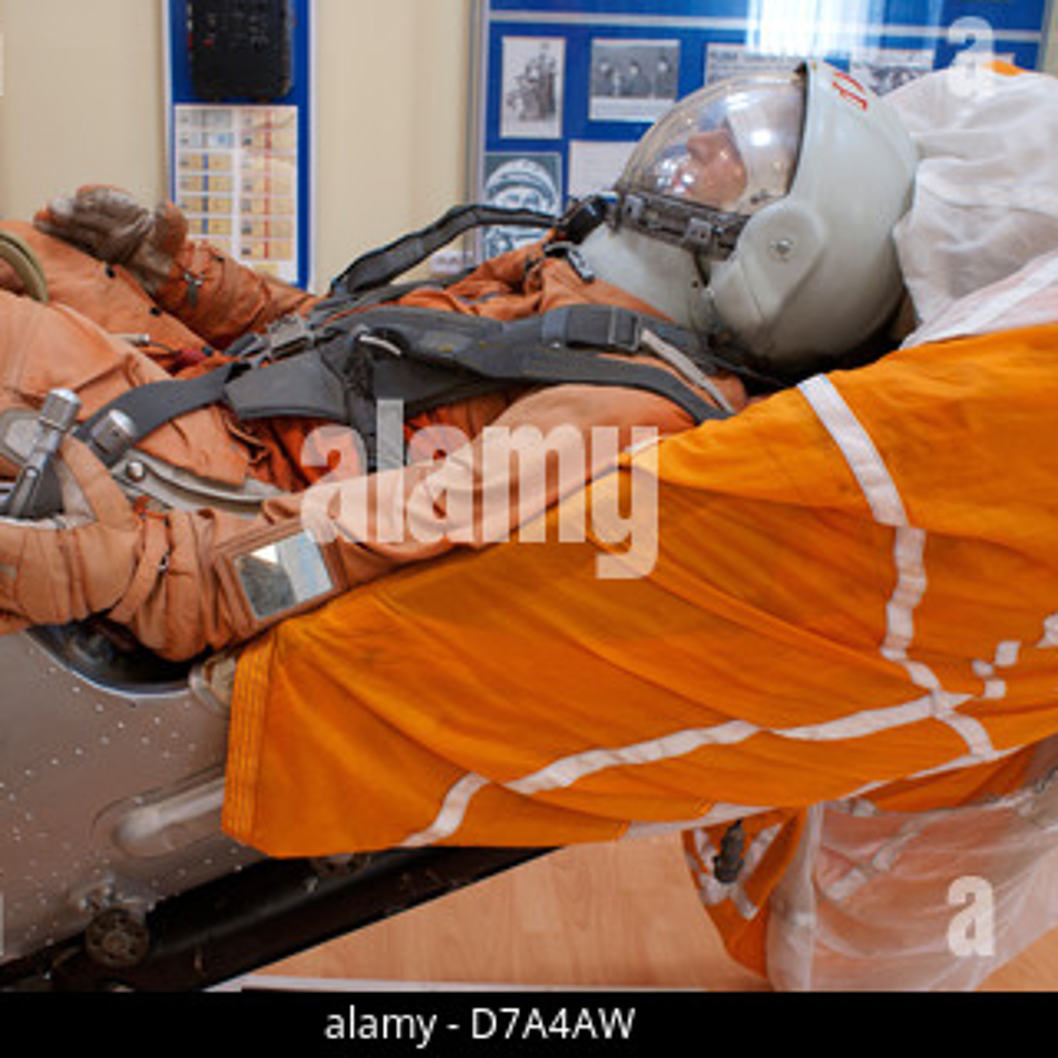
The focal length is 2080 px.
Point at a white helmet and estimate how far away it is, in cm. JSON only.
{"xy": [765, 216], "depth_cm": 212.0}
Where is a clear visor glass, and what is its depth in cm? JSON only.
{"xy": [725, 143], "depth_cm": 216.6}
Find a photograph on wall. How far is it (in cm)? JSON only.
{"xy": [520, 193], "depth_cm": 323.1}
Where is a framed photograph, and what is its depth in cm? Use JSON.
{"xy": [533, 87], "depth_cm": 315.3}
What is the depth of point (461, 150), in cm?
327.4
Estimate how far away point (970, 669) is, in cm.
191.2
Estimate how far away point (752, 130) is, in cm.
216.0
